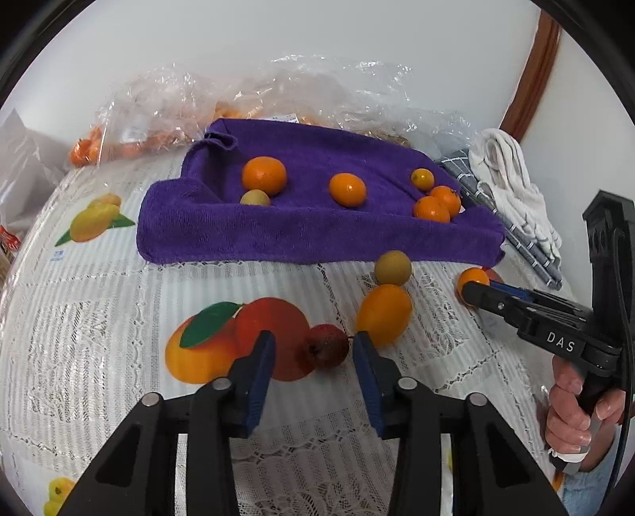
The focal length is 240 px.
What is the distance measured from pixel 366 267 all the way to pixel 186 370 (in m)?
0.141

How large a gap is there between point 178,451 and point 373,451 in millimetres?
97

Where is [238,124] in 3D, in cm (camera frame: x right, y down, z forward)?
(-9.5, -18.7, 25.2)

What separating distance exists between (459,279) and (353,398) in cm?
14.0

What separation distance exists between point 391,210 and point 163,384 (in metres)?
0.247

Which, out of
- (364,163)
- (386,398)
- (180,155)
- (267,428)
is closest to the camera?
(386,398)

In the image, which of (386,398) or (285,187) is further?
(285,187)

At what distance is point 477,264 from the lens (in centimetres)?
23.1

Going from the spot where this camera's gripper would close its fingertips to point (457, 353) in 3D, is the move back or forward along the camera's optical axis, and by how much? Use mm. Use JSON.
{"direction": "forward", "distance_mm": 20}

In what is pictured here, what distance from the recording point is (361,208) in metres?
0.229

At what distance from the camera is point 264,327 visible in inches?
5.27

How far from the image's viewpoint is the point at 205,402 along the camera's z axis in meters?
0.064

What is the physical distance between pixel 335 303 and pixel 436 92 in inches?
20.57

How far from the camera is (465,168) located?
372 millimetres

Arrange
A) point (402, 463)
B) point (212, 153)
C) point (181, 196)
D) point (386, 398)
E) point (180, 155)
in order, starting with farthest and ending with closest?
point (180, 155), point (212, 153), point (181, 196), point (386, 398), point (402, 463)

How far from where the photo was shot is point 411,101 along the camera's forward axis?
31.6 centimetres

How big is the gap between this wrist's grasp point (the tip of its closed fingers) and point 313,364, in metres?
0.014

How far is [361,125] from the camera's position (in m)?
0.318

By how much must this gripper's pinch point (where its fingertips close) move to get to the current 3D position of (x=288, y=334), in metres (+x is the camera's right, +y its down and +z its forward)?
(-0.015, -0.002, 0.005)

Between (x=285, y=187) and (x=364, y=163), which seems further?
(x=364, y=163)

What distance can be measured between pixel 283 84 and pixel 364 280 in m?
0.318

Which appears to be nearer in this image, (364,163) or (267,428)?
(267,428)

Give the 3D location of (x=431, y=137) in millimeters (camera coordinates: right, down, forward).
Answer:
(216, -255, 367)

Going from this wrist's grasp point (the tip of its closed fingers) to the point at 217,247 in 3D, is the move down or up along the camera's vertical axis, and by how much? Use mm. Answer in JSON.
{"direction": "up", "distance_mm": 53}

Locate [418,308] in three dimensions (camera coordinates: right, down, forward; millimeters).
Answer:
(77, 25, 171)

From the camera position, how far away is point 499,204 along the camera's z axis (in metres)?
0.312

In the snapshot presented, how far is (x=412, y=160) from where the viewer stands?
1.084 ft
